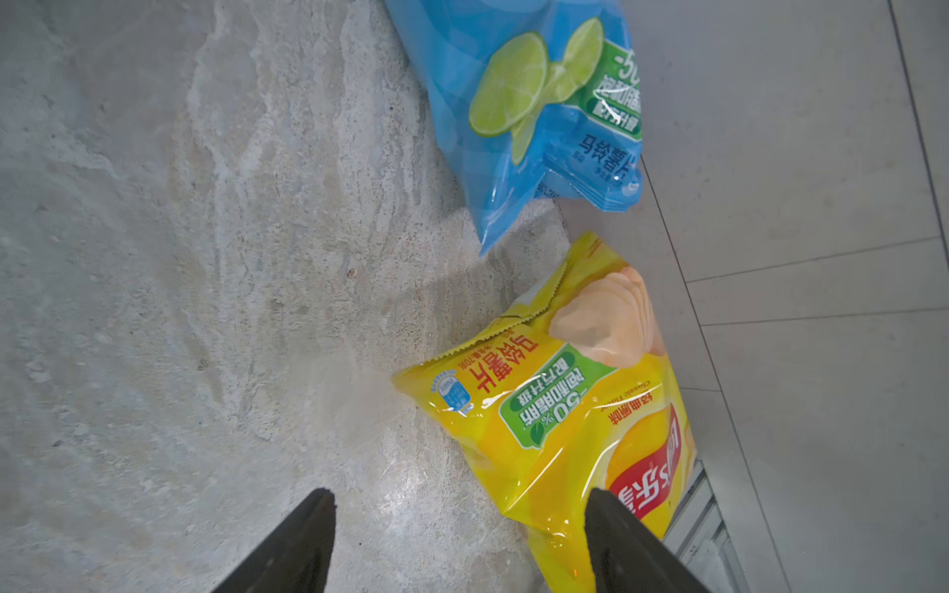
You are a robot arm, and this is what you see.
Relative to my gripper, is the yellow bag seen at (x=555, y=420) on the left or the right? right
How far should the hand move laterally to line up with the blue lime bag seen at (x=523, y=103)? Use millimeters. right 28 millimeters
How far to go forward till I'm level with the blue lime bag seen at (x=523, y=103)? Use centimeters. ~12.3 centimeters
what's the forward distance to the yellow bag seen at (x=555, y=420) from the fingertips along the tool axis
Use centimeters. ~6.5 centimeters
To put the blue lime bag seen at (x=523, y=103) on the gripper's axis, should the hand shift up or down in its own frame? up
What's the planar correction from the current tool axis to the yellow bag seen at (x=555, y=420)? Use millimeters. right 46 millimeters, then down 32 millimeters
